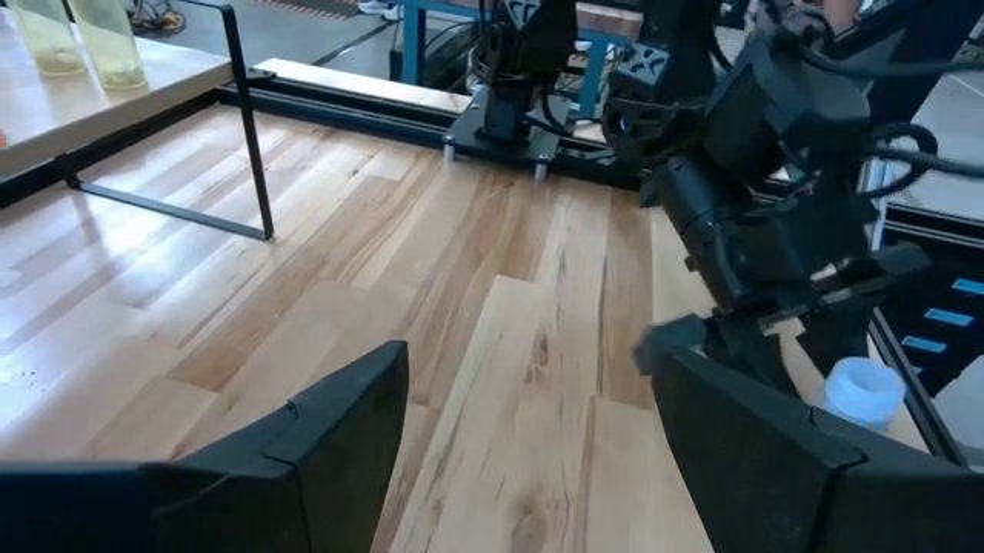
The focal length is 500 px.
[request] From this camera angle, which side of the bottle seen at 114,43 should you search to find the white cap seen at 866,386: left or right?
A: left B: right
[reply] B
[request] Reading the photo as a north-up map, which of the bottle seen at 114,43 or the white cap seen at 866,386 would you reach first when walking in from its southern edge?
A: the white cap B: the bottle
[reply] A
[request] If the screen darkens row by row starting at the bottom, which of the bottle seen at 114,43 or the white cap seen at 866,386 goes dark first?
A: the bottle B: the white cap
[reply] B
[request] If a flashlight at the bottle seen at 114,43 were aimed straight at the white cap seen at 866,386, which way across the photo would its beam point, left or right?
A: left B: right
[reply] B
